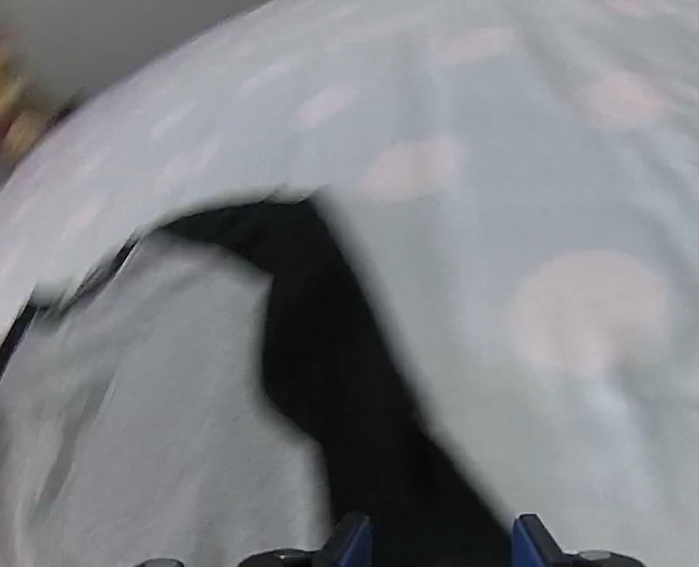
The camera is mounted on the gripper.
**Question:** Which has the larger depth value, the spot at pixel (118, 267) or the spot at pixel (155, 120)?
**Answer:** The spot at pixel (155, 120)

**Question:** How much more remote from the camera is the spot at pixel (153, 517) than the spot at pixel (669, 452)?
**Answer:** ~8.2 centimeters

**Question:** Work out how far the spot at pixel (403, 372) is from the camera's viewpoint.
**Answer:** ~24.8 centimeters

**Question:** I want to know how far the spot at pixel (118, 267) is from the spot at pixel (403, 372).
**Answer:** ~28.6 centimeters

**Question:** How far into the scene is the spot at pixel (188, 86), counting from the camera?
**Answer:** ~76.2 centimeters

**Question:** Can you tell how far the spot at pixel (123, 269) is from the camera?
**Answer:** ~43.2 centimeters

**Question:** How far is the spot at pixel (155, 120) away from the spot at pixel (123, 269)?
**Answer:** ~35.9 centimeters

